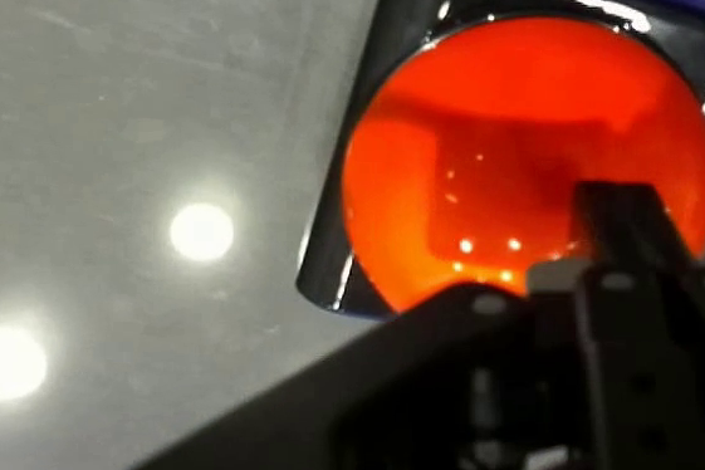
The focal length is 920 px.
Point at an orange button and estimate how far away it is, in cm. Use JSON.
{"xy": [535, 104], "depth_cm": 19.3}
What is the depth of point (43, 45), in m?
0.289
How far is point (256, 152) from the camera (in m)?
0.308
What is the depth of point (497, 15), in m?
0.209
